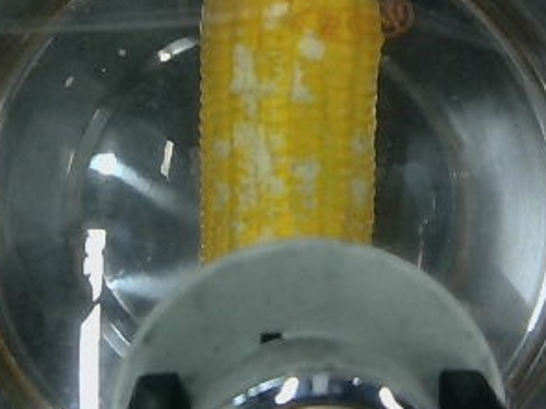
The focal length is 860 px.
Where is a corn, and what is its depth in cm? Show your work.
Position in the image: (287, 30)
Edges: (200, 104), (374, 104)
Size in pixels = 374 − 200 = 174 px
True size ≈ 4.7 cm
Depth = focal length × true size ÷ size in pixels = 860 × 4.7 ÷ 174 = 23.2 cm
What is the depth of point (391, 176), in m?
0.281
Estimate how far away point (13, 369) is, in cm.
25.3
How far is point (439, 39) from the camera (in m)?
0.264
